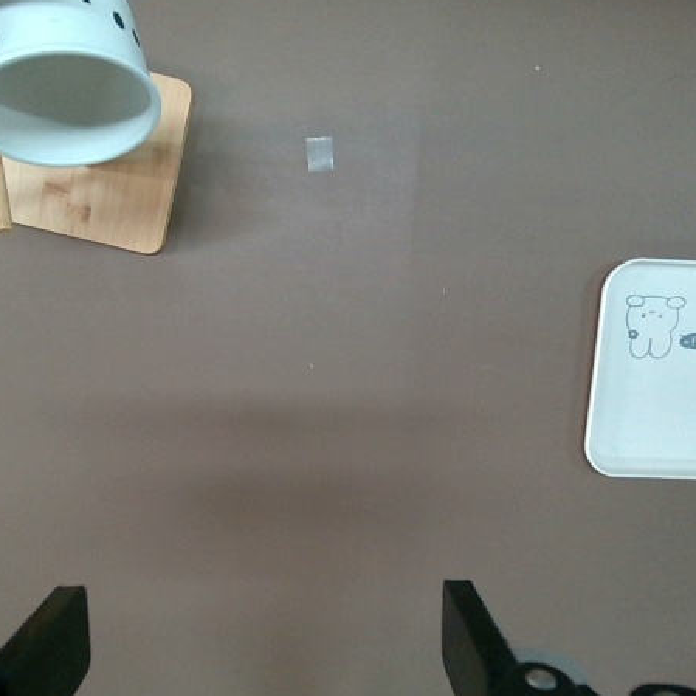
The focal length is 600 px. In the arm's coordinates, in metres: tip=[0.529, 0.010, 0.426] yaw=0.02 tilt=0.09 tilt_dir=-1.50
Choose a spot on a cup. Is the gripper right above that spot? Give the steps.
Cup: pixel (64, 82)
Spot straight below the gripper: (294, 354)
Gap right in the picture ≈ -0.117 m
Gap up in the picture ≈ 0.187 m
Picture right, in the arm's axes = (cos(yaw), sin(yaw)) = (cos(0.02), sin(0.02)) = (1.000, 0.020)
Picture up, in the arm's axes = (-sin(yaw), cos(yaw)) = (-0.020, 1.000)
Move = gap right · picture right + gap up · picture up = -0.117 · (1.000, 0.020) + 0.187 · (-0.020, 1.000) = (-0.121, 0.185) m
Goal = tip + move = (0.529, 0.010) + (-0.121, 0.185) = (0.408, 0.195) m
Length of the move = √((-0.121)² + 0.185²) = 0.221 m
Lined up (within 0.02 m)? 0.221 ≥ 0.02, so no
